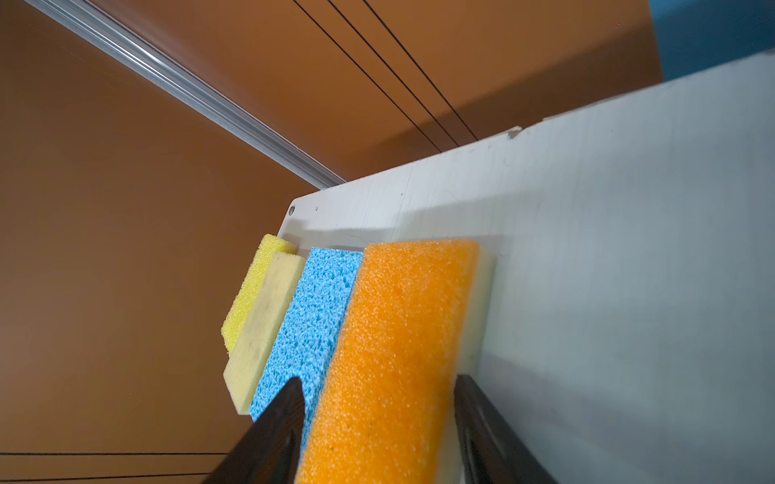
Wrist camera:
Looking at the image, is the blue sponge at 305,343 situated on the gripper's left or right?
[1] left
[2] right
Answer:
1
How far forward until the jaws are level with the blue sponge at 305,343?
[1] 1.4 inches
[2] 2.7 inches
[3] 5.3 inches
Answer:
2
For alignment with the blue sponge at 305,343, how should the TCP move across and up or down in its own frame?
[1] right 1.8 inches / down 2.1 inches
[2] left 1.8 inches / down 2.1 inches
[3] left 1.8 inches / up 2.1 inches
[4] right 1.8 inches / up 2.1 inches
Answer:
2
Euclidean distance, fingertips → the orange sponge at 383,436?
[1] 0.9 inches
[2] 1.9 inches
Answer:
1
